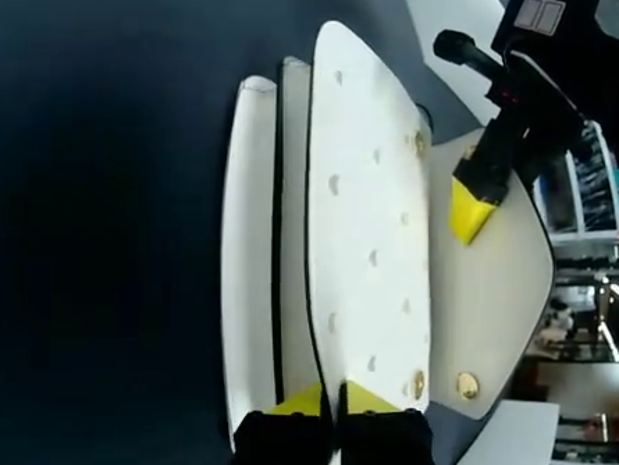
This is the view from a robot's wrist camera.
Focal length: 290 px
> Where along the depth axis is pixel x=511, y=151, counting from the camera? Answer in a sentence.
Pixel x=511, y=151 sits 12.9 cm from the camera.
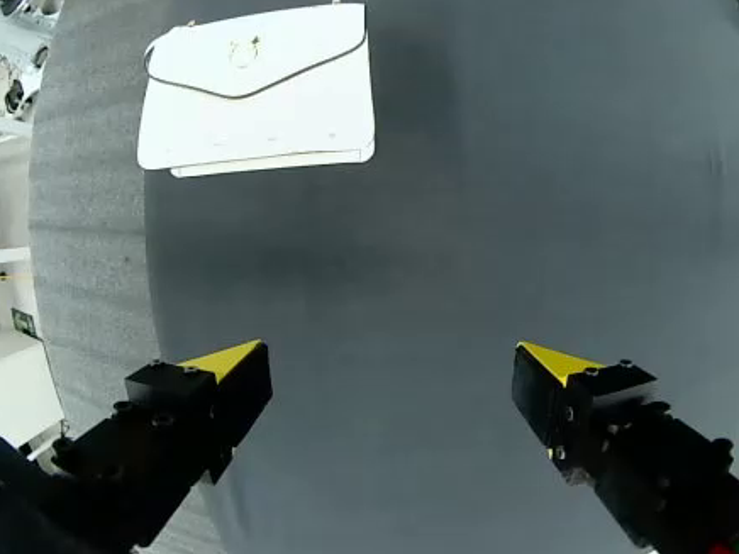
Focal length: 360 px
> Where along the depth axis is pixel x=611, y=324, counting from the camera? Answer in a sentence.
Pixel x=611, y=324 sits 31.7 cm from the camera.
